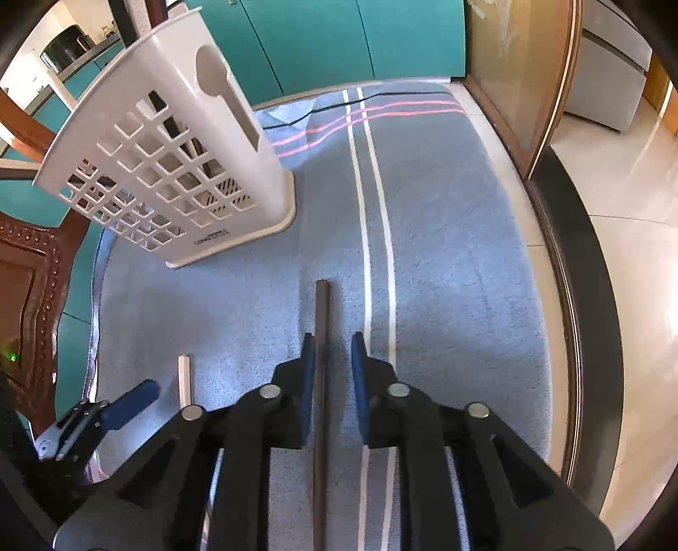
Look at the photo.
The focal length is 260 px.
- depth at pixel (184, 74): 7 centimetres.
- est. distance pixel (261, 56) to pixel (340, 190): 110 centimetres.
- pixel (253, 143) depth estimate: 15 centimetres.
- depth reading for pixel (483, 388): 10 centimetres.
- real distance pixel (184, 74) to pixel (253, 143): 8 centimetres.
